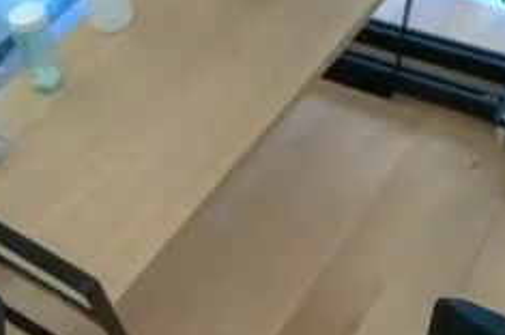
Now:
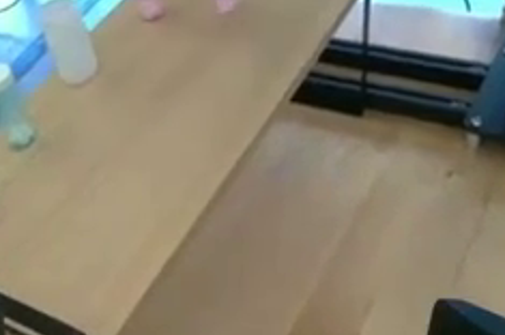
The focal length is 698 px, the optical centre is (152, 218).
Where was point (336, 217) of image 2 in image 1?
[354, 198]
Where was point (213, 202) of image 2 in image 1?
[238, 166]
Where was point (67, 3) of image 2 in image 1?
out of view
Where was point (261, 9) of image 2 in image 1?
out of view
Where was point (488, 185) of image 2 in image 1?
out of view
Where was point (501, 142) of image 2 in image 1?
out of view
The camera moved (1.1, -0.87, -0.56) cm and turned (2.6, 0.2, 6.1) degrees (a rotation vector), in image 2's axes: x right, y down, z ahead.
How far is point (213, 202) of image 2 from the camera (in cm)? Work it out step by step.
Same point in image 1: (238, 166)
Lens distortion: small
With the camera's turn undone = (238, 166) rotated by (-2.6, -0.2, -6.1) degrees = (231, 189)
Parallax in x = 231 - 213 = 18 px
Pixels from centre = 231 - 152 = 79 px
Depth = (focal length * move right - pixels from centre * move ahead) / parallax = (698 * 1.1 - 79 * (-0.56)) / 18 = (767.8 - (-44.24)) / 18 = 812.04 / 18 = 45.1 cm
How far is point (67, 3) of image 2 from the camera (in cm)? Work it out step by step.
Same point in image 1: out of view, so can't triangulate
Estimated depth: about 52.7 cm
